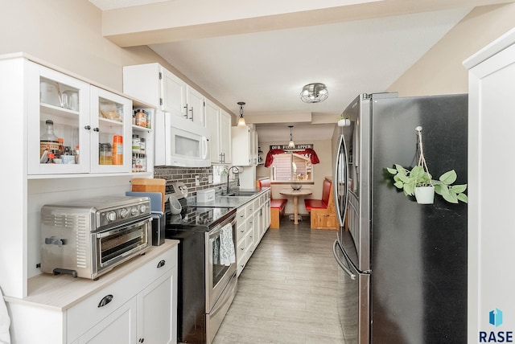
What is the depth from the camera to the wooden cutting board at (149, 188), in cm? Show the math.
Edge pixels: (131, 190), (165, 190)
Physical size across the line of sight ~ 27.0 cm
Size in the image = 165 - 131 = 34 px
Focal length ~ 230 px
Depth = focal length * physical size / size in the image = 230 * 27.0 / 34 = 182.6 cm
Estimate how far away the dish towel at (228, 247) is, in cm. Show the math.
Edge pixels: (225, 225), (228, 266)
Physical size across the line of sight ~ 37.6 cm
Size in the image = sqrt((228 - 225)**2 + (266 - 225)**2) = 41 px
Depth = focal length * physical size / size in the image = 230 * 37.6 / 41 = 210.9 cm
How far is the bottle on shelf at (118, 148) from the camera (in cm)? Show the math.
Edge pixels: (117, 134), (117, 165)
Physical size across the line of sight ~ 20.0 cm
Size in the image = 165 - 134 = 31 px
Depth = focal length * physical size / size in the image = 230 * 20.0 / 31 = 148.4 cm
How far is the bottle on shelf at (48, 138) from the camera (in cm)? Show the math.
Edge pixels: (48, 119), (48, 163)
Physical size across the line of sight ~ 21.0 cm
Size in the image = 163 - 119 = 44 px
Depth = focal length * physical size / size in the image = 230 * 21.0 / 44 = 109.8 cm
